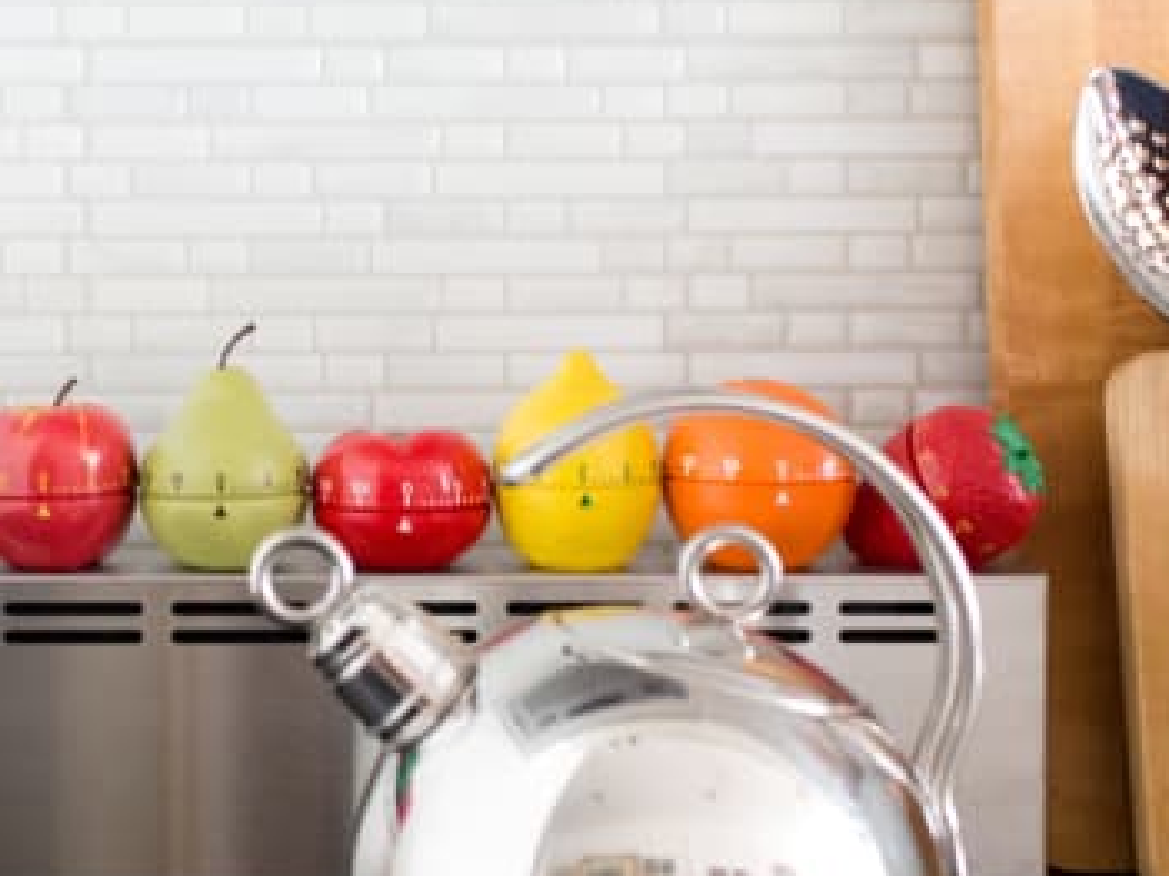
Question: The green pear timer at x=221, y=474 width?
Answer: 6.7 centimetres.

Question: the kettle at x=647, y=837 vs the wooden cutting board at x=1044, y=258, which is further away
Answer: The wooden cutting board.

Question: The length of the green pear timer at x=221, y=474 is what?
Answer: 10.5 centimetres.

